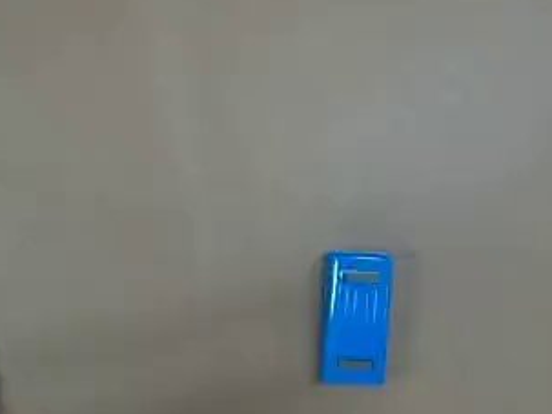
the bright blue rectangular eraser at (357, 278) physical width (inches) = 2.1
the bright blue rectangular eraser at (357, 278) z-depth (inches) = 22.2
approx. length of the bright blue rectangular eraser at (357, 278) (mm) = 105
